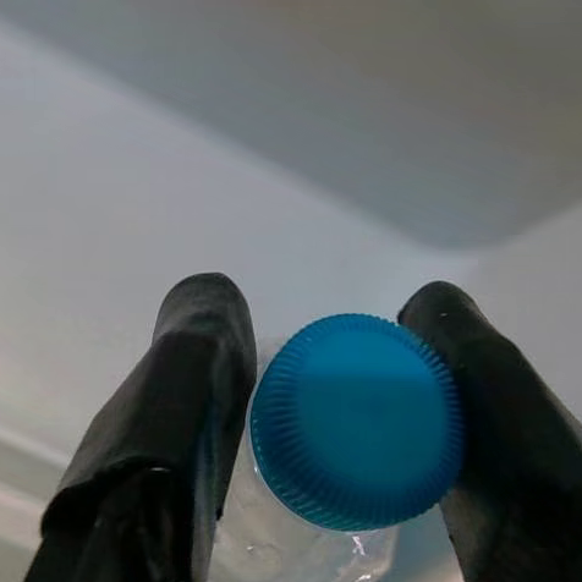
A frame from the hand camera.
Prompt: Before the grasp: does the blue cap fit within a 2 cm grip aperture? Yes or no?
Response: No

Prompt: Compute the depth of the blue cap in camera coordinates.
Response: 7 cm

